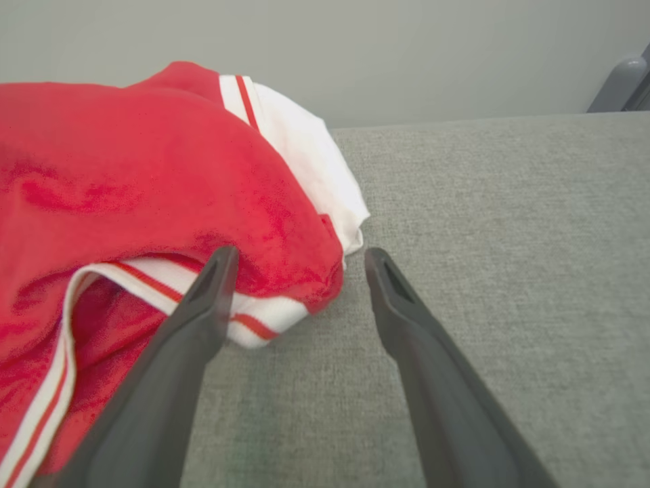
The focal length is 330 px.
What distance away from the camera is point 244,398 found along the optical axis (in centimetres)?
11.5

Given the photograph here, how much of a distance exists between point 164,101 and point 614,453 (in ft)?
0.64

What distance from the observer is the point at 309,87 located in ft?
1.51

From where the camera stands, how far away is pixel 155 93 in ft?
0.44

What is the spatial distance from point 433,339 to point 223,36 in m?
0.47

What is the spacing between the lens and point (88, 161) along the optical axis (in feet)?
0.37

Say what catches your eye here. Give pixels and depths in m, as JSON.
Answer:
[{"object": "grey cloth-covered table", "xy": [554, 271], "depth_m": 0.130}, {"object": "garment", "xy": [80, 170], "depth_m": 0.113}]

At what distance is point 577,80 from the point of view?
16.63 inches

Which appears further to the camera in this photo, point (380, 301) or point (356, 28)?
point (356, 28)

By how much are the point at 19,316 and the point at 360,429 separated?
0.12 m

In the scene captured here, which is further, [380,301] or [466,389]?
[380,301]

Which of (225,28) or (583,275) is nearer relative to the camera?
(583,275)

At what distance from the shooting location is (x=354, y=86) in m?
0.46

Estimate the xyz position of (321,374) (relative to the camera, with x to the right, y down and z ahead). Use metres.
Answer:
(-0.001, 0.046, 0.117)

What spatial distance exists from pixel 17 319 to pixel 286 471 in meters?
0.10

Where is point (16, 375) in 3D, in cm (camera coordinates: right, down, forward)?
(-10.9, 4.7, 11.0)

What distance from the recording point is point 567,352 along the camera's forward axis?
0.371 feet

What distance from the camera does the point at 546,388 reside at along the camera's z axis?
108 millimetres
